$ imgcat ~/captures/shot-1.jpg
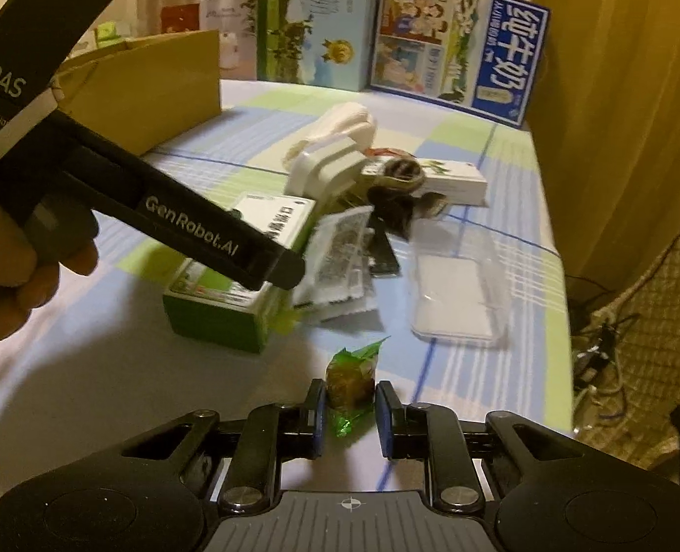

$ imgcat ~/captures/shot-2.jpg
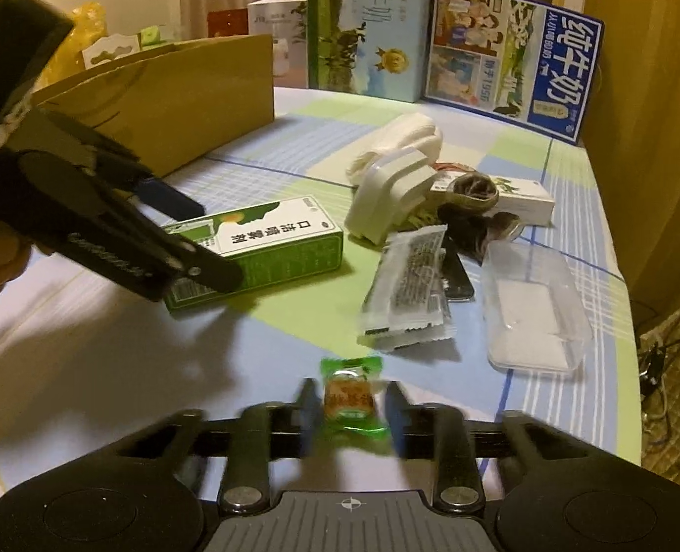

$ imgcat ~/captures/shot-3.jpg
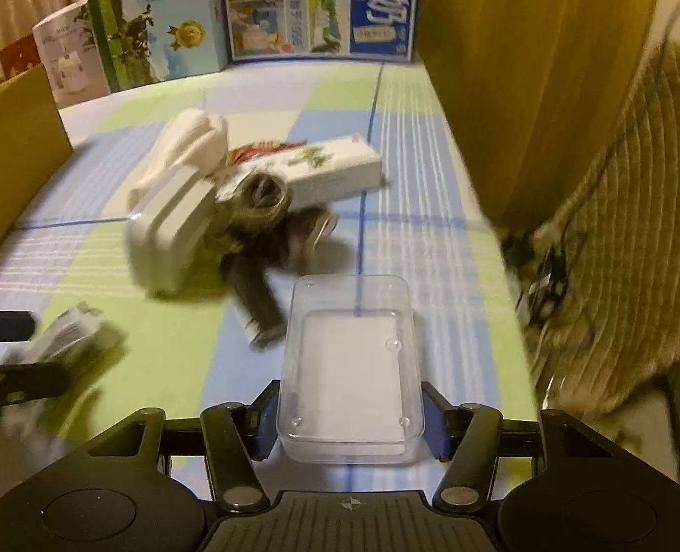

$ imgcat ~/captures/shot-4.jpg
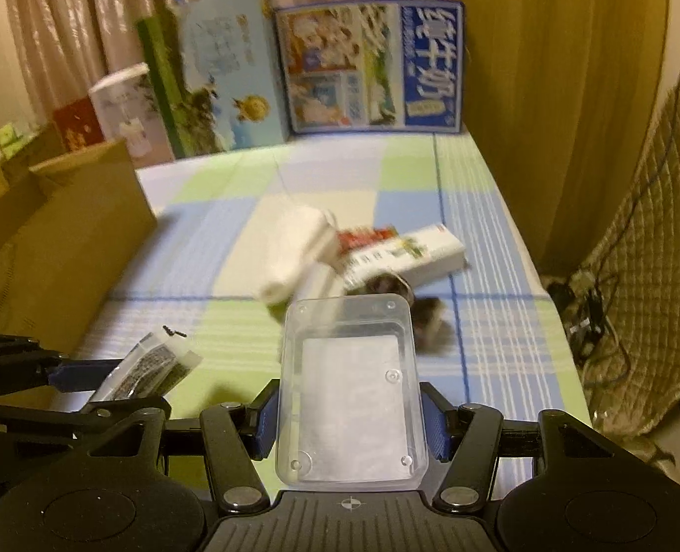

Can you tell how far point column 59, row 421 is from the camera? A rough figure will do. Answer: Around 11 centimetres
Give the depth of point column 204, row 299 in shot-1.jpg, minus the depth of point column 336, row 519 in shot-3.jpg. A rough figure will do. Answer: 13 centimetres
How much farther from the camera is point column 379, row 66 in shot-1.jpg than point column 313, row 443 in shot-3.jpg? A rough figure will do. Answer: 45 centimetres
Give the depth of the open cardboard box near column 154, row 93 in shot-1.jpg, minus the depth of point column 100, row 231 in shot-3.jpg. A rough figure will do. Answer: 10 centimetres
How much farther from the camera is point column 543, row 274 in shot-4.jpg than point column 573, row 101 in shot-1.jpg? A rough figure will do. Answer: 33 centimetres
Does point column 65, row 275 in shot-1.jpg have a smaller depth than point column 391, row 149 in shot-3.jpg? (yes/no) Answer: Yes
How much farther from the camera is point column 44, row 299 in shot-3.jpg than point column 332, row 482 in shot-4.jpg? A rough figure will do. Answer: 11 centimetres
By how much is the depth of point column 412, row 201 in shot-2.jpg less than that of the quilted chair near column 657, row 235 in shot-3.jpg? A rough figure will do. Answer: 18 centimetres
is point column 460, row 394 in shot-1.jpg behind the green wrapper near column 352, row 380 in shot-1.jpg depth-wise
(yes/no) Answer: Yes
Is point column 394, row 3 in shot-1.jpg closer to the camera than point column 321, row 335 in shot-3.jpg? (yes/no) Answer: No
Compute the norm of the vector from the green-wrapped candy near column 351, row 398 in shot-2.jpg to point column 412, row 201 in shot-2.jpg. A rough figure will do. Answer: Around 15 centimetres
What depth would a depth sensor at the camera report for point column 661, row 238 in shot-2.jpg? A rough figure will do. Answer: Around 56 centimetres
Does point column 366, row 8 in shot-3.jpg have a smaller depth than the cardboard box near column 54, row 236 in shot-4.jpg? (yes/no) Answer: No
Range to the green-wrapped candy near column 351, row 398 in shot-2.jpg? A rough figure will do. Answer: Around 14 centimetres
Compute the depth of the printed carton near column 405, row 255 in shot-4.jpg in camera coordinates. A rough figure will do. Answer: Around 31 centimetres
